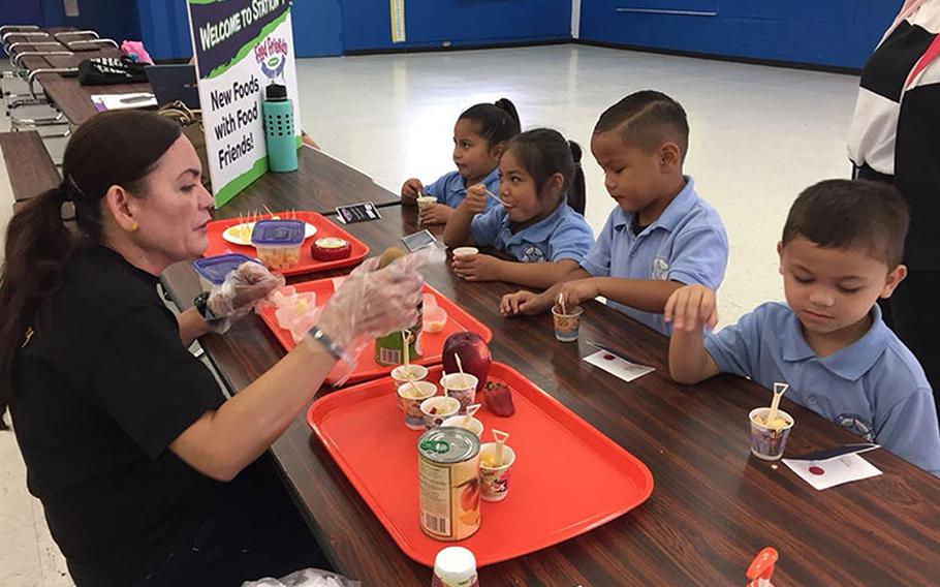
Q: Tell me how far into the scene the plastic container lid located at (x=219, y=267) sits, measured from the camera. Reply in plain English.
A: About 1.91 meters from the camera.
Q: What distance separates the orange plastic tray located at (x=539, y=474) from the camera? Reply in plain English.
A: I'd estimate 1.32 meters.
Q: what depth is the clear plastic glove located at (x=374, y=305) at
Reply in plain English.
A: Close to 1.32 meters.
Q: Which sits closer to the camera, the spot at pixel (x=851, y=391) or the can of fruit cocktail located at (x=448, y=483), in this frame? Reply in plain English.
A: That would be the can of fruit cocktail located at (x=448, y=483).
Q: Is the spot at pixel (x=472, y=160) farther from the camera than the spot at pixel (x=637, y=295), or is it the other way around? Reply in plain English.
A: The spot at pixel (x=472, y=160) sits farther back.
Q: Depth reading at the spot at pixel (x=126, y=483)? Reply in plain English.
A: 1.37 meters from the camera.
